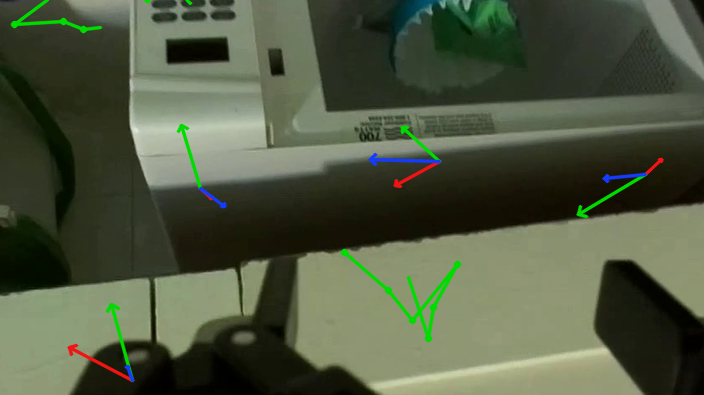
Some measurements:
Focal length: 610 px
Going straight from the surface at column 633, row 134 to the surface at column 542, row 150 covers 6cm.
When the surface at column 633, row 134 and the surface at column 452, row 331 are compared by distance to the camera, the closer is the surface at column 452, row 331.
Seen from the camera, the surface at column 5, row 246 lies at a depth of 48cm.
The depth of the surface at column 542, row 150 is 43cm.
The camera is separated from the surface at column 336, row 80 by 64cm.
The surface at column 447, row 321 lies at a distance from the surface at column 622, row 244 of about 12cm.
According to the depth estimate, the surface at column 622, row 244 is 36cm from the camera.
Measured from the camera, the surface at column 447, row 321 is 32cm away.
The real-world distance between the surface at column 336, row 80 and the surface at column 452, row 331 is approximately 38cm.
